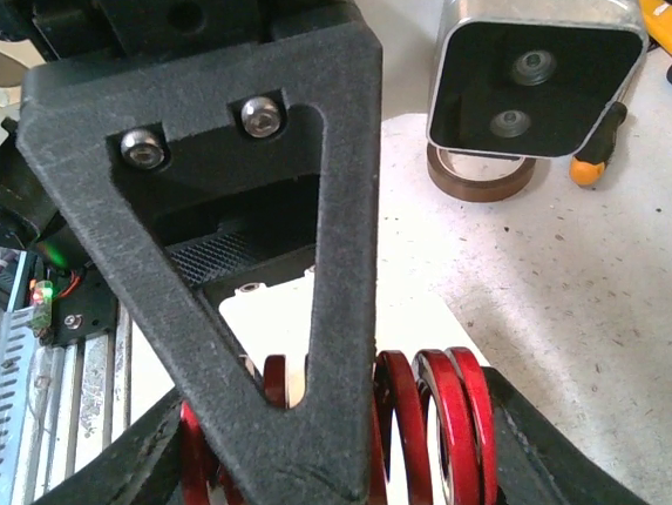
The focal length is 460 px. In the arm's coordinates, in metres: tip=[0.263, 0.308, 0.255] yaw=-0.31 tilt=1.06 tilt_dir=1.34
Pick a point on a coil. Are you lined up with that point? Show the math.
Coil: at (448, 378)
Where the gripper would land if lowered straight down: (330, 396)
Error right in the image ≈ 0.022 m
Error up in the image ≈ -0.001 m
Image right, in the arm's axes = (cos(yaw), sin(yaw)) = (cos(-0.31), sin(-0.31)) = (0.952, -0.305)
Image up, in the arm's axes = (-sin(yaw), cos(yaw)) = (0.305, 0.952)
Move = error right · image right + error up · image up = 0.022 · (0.952, -0.305) + (-0.001) · (0.305, 0.952) = (0.021, -0.008) m
Target = tip + move = (0.263, 0.308) + (0.021, -0.008) = (0.284, 0.300) m
Length of the move = √(0.021² + (-0.008)²) = 0.022 m
Lined up (within 0.02 m)? 0.022 ≥ 0.02, so no
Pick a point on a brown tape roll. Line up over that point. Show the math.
Brown tape roll: at (461, 176)
Where the gripper would land if lowered straight down: (330, 396)
Error right in the image ≈ 0.086 m
Error up in the image ≈ 0.261 m
Image right, in the arm's axes = (cos(yaw), sin(yaw)) = (cos(-0.31), sin(-0.31)) = (0.952, -0.305)
Image up, in the arm's axes = (-sin(yaw), cos(yaw)) = (0.305, 0.952)
Move = error right · image right + error up · image up = 0.086 · (0.952, -0.305) + 0.261 · (0.305, 0.952) = (0.161, 0.222) m
Target = tip + move = (0.263, 0.308) + (0.161, 0.222) = (0.424, 0.530) m
Length of the move = √(0.161² + 0.222²) = 0.274 m
Already lined up (within 0.02 m)? 0.274 ≥ 0.02, so no
